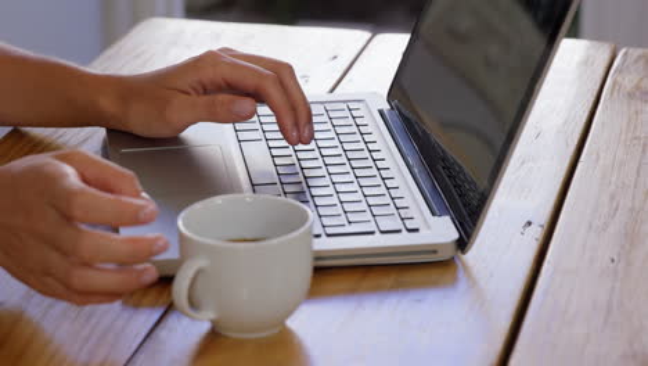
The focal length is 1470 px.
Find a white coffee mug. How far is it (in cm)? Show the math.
Location: (244, 262)
Opposite edges: (207, 319), (284, 198)
Span in pixels = sqrt((284 - 207)^2 + (319 - 198)^2) = 143 px
Actual span ≈ 9.6 cm
Distance from the camera = focal length * actual span / span in pixels = 1470 * 9.6 / 143 = 98.7 cm
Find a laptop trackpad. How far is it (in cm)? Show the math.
Location: (176, 187)
Opposite edges: (154, 262), (194, 147)
Span in pixels = sqrt((194 - 154)^2 + (262 - 147)^2) = 122 px
Actual span ≈ 10.1 cm
Distance from the camera = focal length * actual span / span in pixels = 1470 * 10.1 / 122 = 121.7 cm
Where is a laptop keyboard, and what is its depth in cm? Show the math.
Location: (328, 171)
Opposite edges: (238, 122), (418, 223)
Span in pixels = sqrt((418 - 238)^2 + (223 - 122)^2) = 206 px
Actual span ≈ 17.2 cm
Distance from the camera = focal length * actual span / span in pixels = 1470 * 17.2 / 206 = 122.7 cm
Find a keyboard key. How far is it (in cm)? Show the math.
Location: (351, 229)
Opposite edges: (324, 232), (374, 228)
Span in pixels = sqrt((374 - 324)^2 + (232 - 228)^2) = 50 px
Actual span ≈ 3.8 cm
Distance from the camera = focal length * actual span / span in pixels = 1470 * 3.8 / 50 = 111.7 cm
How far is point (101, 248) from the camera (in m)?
0.977
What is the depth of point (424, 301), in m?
1.061
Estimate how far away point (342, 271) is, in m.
1.097
